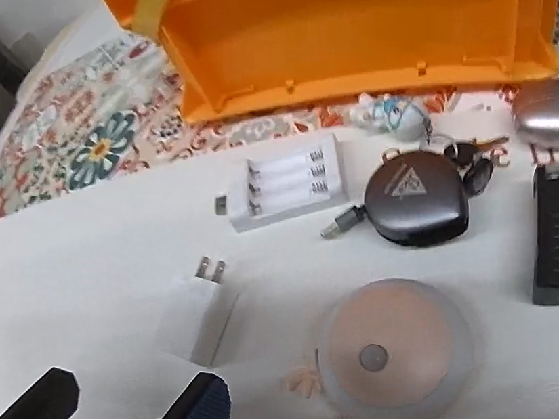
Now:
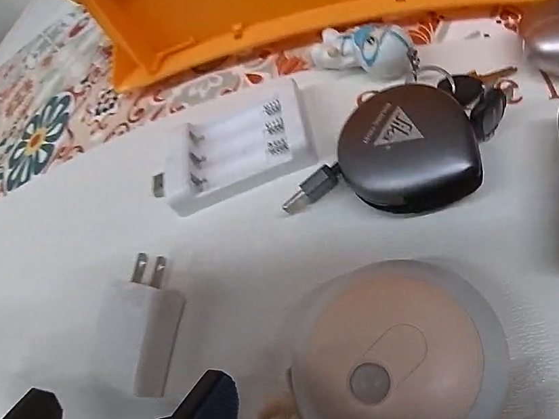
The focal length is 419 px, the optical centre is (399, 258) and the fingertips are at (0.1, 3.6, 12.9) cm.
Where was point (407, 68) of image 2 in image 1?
[422, 133]
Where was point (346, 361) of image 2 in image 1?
[358, 343]
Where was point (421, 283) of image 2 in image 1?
[415, 296]
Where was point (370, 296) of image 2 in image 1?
[378, 301]
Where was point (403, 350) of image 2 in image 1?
[397, 341]
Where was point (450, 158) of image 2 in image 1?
[444, 209]
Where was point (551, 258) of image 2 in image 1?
[515, 286]
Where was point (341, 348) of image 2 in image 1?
[354, 336]
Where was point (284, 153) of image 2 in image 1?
[324, 193]
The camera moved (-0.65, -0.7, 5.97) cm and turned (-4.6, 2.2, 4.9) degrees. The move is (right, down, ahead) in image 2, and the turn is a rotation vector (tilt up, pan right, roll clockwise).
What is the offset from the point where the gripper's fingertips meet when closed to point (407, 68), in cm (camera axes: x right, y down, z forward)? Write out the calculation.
Match in image 1: (422, 133)
Lens distortion: too large to triangulate
Depth ≈ 18.7 cm
Right of the camera ≈ 0.4 cm
Down from the camera ≈ -9.2 cm
Offset = (right, down, depth) - fingertips = (0.4, -9.2, 18.7) - (0.1, 3.6, 12.9) = (0.3, -12.8, 5.8) cm
Would closing now pinch that exact spot? no
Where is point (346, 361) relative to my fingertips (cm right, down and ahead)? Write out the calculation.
Match in image 1: (358, 343)
Lens distortion: small
Corrected for the turn = (358, 343) rotated by (4.6, -2.2, -4.9) degrees = (348, 313)
Shift in y = 313 - 361 = -48 px
Pixels from centre = 313 - 258 = 55 px
Depth = (focal length * move down - pixels from centre * move ahead) / shift = (419 * (-0.7) - 55 * 5.97) / (-48) = (-293.3 - 328.35) / (-48) = -621.65 / (-48) = 13.0 cm
Right of the camera = (x - centre x) * depth / focal length = (346 - 399) * 13.0 / 419 = -1.6 cm
Down from the camera = (y - centre y) * depth / focal length = (361 - 258) * 13.0 / 419 = 3.2 cm
Offset = (right, down, depth) - fingertips = (-1.6, 3.2, 13.0) - (0.1, 3.6, 12.9) = (-1.7, -0.4, 0.1) cm
Would closing now pinch that exact spot? yes
